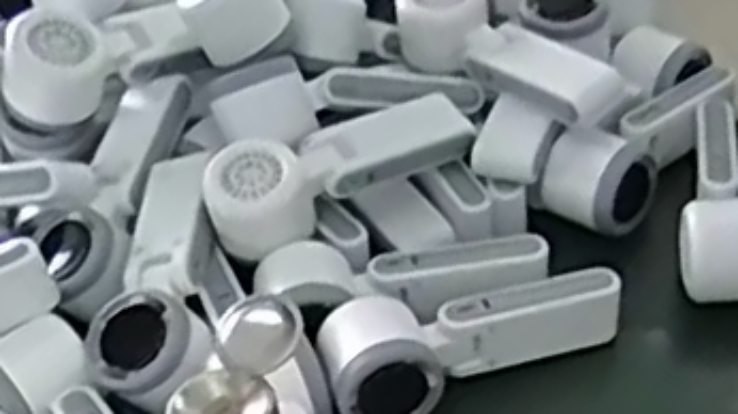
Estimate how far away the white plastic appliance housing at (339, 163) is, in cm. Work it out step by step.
Opposite edges: (210, 223), (452, 102)
Actual span ≈ 16.0 cm
Span in pixels = √((452 − 210)² + (223 − 102)²) = 271 px
Focal length ≈ 1200 px
Distance from the camera = focal length × actual span / span in pixels = 1200 × 16.0 / 271 = 70.8 cm
